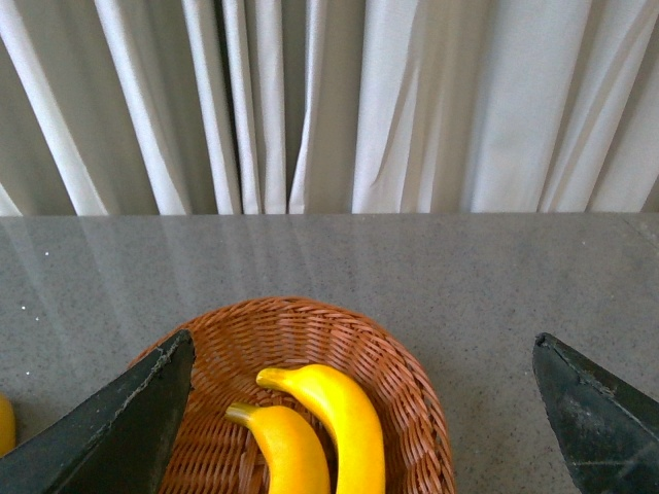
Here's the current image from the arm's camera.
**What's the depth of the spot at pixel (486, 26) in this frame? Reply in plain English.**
Looks like 20.0 inches.

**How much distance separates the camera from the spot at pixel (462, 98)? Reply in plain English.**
22.1 inches.

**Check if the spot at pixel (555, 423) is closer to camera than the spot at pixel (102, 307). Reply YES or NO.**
YES.

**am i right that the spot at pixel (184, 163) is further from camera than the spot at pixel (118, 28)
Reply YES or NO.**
YES.

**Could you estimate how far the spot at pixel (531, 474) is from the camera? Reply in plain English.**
I'd estimate 12.0 inches.

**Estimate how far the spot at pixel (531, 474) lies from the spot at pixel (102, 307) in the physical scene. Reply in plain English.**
About 18.2 inches apart.

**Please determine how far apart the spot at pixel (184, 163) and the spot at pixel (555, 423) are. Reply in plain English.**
I'd say 25.2 inches.

